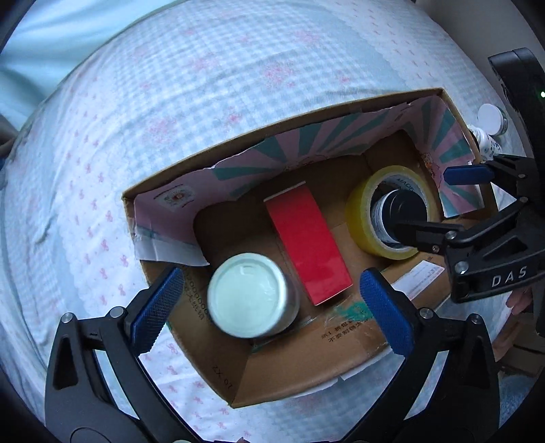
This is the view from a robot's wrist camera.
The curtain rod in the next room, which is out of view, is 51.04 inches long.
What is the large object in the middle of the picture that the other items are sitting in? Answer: It is an open brown cardboard box.
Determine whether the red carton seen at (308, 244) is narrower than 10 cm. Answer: Yes
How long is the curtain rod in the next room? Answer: The curtain rod in the next room is 51.04 inches long.
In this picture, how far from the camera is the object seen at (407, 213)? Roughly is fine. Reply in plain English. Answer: From the lens, the object seen at (407, 213) is about 17 cm away.
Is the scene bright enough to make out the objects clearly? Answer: Yes, the scene is lit well enough to see the objects clearly.
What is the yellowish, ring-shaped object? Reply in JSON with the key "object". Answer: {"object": "roll of tape"}
